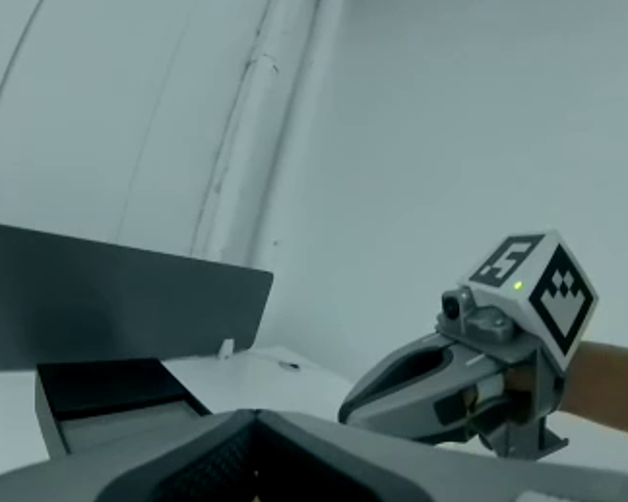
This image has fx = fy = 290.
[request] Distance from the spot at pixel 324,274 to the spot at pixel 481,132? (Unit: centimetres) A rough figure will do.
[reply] It's about 66 cm.
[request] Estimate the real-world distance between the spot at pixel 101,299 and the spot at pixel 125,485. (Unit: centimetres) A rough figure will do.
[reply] They're about 50 cm apart.
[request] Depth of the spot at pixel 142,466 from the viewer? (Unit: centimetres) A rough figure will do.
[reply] The depth is 5 cm.
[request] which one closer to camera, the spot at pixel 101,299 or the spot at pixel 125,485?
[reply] The spot at pixel 125,485.
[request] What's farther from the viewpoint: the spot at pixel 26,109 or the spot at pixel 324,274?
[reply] The spot at pixel 324,274 lies farther out.
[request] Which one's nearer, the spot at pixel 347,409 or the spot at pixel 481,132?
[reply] Going with the spot at pixel 347,409.
